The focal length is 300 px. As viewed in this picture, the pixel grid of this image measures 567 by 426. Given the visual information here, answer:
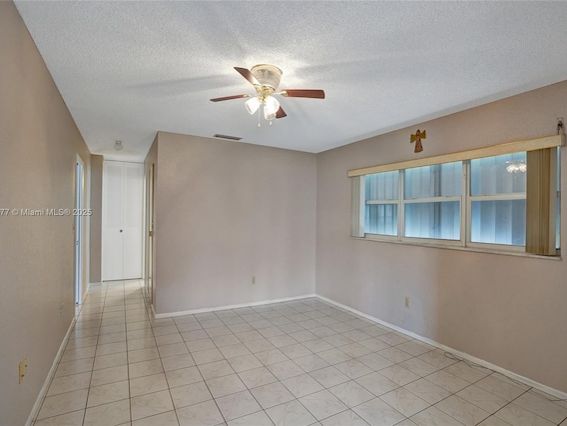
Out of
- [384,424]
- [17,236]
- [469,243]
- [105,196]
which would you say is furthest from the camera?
[105,196]

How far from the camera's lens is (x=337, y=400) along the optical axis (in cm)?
231

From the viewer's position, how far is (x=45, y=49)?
6.63 feet

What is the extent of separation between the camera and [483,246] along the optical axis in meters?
2.97

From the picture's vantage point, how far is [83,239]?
481 centimetres

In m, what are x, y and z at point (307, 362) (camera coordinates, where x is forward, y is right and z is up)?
(2.89, 0.23, -1.42)

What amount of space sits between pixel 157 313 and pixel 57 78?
2891 mm

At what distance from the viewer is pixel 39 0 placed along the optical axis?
1570 millimetres

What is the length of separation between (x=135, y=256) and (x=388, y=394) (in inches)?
217

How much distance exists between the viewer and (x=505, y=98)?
2747 millimetres

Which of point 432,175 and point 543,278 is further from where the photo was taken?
point 432,175

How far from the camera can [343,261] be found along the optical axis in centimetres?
465

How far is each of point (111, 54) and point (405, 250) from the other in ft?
11.3

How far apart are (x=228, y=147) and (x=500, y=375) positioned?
408 centimetres

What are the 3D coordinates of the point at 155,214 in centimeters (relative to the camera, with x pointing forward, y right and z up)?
(410, -173, -2)

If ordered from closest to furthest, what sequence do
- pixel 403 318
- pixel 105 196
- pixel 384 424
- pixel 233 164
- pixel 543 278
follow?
1. pixel 384 424
2. pixel 543 278
3. pixel 403 318
4. pixel 233 164
5. pixel 105 196

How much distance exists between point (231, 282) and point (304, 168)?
7.36ft

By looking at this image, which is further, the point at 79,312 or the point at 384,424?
the point at 79,312

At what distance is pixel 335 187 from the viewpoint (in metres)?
4.87

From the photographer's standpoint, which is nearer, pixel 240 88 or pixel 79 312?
pixel 240 88

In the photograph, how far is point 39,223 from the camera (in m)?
2.14

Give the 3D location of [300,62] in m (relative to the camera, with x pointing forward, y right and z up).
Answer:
(2.15, 0.12, 1.06)

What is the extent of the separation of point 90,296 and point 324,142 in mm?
4522
